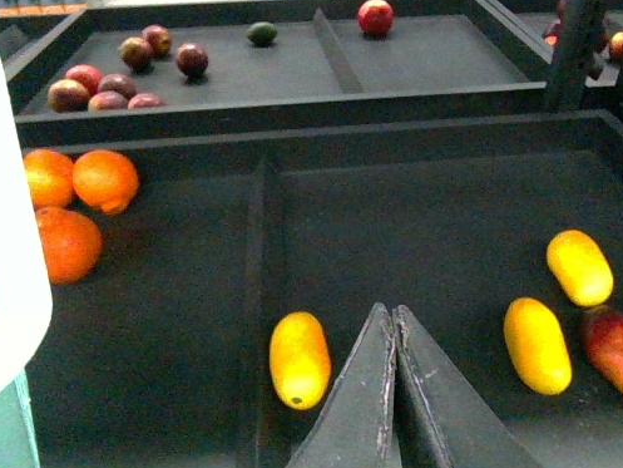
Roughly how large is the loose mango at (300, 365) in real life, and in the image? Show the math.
True size ≈ 10.5 cm
Edge pixels: (290, 314), (309, 409)
Size in pixels = √((309 − 290)² + (409 − 314)²) = 97 px
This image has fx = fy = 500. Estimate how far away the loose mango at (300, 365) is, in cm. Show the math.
Depth = focal length × true size / size in pixels = 500 × 10.5 / 97 = 54.1 cm
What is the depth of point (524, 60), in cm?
117.0
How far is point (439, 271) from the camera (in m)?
0.675
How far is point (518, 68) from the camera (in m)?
1.209
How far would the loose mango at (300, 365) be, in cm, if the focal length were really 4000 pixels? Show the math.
Depth = focal length × true size / size in pixels = 4000 × 10.5 / 97 = 433.0 cm
